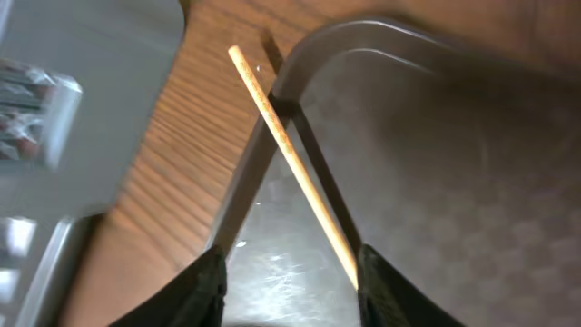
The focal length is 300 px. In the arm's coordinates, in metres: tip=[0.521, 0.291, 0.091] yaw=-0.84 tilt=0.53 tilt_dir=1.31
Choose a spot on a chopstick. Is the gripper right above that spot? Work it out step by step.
Chopstick: pixel (331, 228)
Where the gripper would land: (330, 222)
Error right in the picture ~ 0.001 m
Error up in the picture ~ -0.003 m
Picture right, in the arm's axes = (cos(yaw), sin(yaw)) = (cos(-0.84), sin(-0.84)) = (0.667, -0.745)
Picture up, in the arm's axes = (-sin(yaw), cos(yaw)) = (0.745, 0.667)
Move = error right * picture right + error up * picture up = 0.001 * (0.667, -0.745) + (-0.003) * (0.745, 0.667) = (-0.002, -0.003) m
Target = tip + move = (0.521, 0.291) + (-0.002, -0.003) = (0.519, 0.288) m
Distance to move = sqrt((-0.002)**2 + (-0.003)**2) = 0.004 m
Lined up (within 0.02 m)? 0.004 < 0.02, so yes
